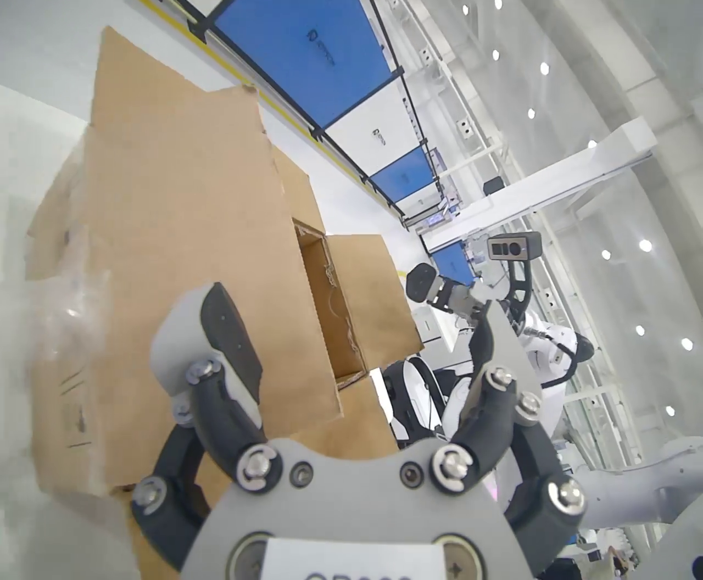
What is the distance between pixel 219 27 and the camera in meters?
1.730

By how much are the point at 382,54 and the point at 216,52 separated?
1.465m

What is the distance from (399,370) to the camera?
1.948 m

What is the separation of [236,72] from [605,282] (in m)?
8.521

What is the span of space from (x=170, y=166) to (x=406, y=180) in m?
5.076

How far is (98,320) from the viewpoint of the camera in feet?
0.470

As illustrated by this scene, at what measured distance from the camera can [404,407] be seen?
6.077ft

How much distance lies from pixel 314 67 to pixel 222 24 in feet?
2.651

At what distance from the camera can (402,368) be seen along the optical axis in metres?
1.936

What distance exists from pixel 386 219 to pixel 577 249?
212.67 inches

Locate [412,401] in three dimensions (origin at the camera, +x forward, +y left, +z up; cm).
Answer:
(183.8, -38.0, -78.4)

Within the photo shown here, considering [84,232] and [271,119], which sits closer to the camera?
[84,232]

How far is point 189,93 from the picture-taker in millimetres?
251

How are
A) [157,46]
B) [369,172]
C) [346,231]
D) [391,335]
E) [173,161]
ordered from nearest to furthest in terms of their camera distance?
[173,161], [391,335], [157,46], [346,231], [369,172]

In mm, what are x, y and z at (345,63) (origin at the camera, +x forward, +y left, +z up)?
(2337, 126, 2090)

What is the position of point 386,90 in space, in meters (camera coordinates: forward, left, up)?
(2.780, -0.301, 2.174)

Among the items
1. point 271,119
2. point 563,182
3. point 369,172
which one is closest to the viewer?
point 271,119

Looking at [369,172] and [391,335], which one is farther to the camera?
[369,172]

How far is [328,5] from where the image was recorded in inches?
71.99

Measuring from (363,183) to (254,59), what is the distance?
2.524 m

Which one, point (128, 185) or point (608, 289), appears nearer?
point (128, 185)

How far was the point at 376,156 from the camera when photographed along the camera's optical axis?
3.832 m

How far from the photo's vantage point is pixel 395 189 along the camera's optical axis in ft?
16.275
